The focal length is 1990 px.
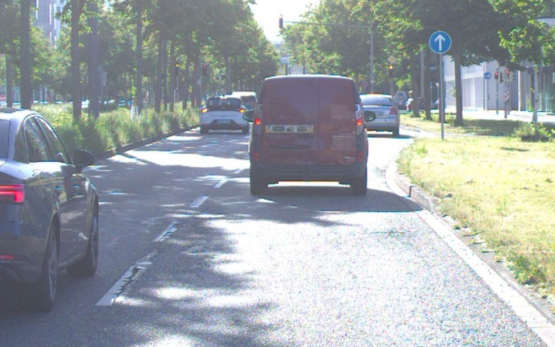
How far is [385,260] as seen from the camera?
60.6 ft

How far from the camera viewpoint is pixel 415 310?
1433 centimetres

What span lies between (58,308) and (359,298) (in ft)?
9.62

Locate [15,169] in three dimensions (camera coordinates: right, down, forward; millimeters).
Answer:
(-1687, -28, 12828)

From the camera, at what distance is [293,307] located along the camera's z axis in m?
14.5

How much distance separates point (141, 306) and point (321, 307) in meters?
1.31

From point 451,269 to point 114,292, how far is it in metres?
3.66

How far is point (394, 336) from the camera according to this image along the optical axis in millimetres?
12805

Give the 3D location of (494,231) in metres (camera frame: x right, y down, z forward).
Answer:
(2.27, 0.60, 20.71)

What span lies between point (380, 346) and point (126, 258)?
6.61 m

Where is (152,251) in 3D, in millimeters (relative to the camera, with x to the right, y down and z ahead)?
(-1227, 753, 19449)

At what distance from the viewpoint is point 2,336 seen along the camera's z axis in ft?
41.5

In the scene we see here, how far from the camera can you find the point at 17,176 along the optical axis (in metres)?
12.8

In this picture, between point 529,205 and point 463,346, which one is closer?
point 463,346

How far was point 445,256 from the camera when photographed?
18900 mm

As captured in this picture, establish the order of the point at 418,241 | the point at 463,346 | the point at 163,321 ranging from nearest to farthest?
the point at 463,346 < the point at 163,321 < the point at 418,241

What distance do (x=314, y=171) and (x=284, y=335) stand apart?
15.5m

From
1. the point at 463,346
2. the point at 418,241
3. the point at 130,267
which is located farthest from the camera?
the point at 418,241

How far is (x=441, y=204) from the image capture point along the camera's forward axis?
2592 cm

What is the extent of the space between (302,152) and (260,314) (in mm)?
14273

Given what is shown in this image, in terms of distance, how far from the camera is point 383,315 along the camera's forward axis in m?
14.1

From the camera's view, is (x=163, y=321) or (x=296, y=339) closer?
(x=296, y=339)

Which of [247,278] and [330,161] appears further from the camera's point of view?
[330,161]
